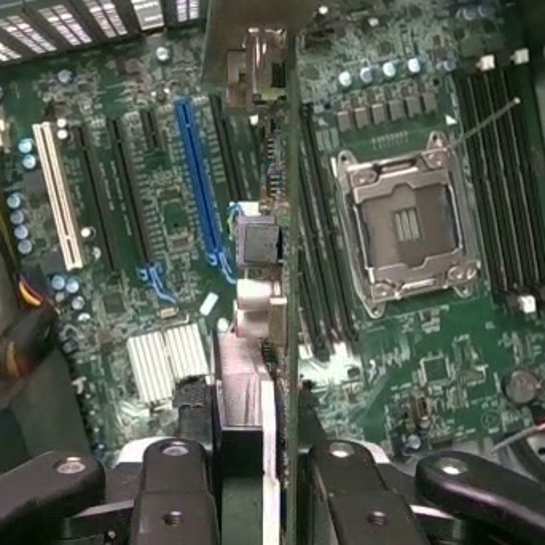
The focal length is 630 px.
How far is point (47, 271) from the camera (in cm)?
37.2
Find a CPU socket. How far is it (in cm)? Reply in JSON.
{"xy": [410, 238], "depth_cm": 37.6}
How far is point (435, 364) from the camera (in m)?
0.386
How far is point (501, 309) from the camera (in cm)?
38.4
